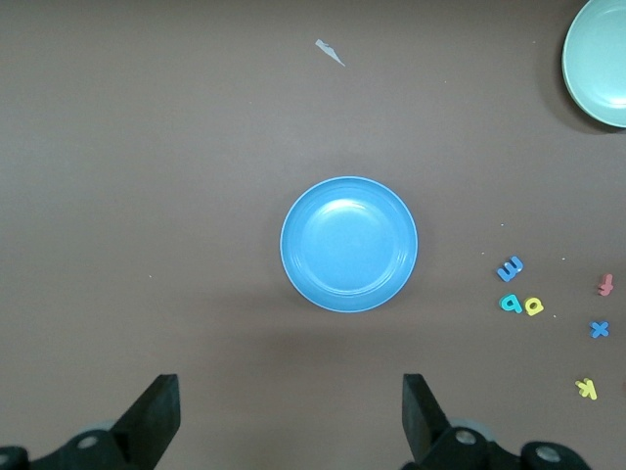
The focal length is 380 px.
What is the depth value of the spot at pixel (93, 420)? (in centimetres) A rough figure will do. 60 cm.
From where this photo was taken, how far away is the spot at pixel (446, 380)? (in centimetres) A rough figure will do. 58 cm.
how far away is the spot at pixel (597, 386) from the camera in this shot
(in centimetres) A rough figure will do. 58 cm.
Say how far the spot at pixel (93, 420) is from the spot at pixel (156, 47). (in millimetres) 585 mm.
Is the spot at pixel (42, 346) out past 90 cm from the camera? No.
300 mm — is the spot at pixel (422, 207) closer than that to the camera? No.
